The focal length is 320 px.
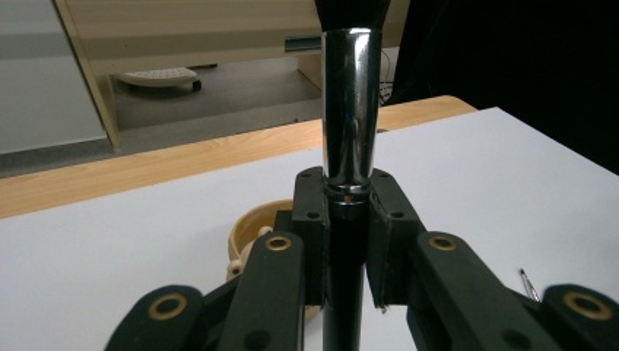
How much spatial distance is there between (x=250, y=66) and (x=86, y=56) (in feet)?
3.743

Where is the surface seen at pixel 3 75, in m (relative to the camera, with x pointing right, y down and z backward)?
(-0.993, -0.324, -1.022)

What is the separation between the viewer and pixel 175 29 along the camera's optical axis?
1.216 m

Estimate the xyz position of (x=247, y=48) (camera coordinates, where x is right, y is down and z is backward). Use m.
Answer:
(-0.275, -0.555, -1.390)

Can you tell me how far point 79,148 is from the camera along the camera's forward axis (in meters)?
1.299

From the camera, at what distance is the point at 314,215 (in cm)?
8.1

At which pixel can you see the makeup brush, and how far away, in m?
[349,110], 0.083 m

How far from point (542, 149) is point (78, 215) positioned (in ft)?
2.058

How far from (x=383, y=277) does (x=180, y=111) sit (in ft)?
5.710

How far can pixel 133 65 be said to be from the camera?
1.229 metres

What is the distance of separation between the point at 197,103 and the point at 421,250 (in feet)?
5.962

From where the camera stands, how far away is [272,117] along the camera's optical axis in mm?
1665

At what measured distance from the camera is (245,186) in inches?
14.58

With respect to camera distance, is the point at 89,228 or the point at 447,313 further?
the point at 89,228

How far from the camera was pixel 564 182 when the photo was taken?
0.431 metres

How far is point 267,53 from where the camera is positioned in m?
1.444

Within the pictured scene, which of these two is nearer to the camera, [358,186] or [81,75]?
[358,186]
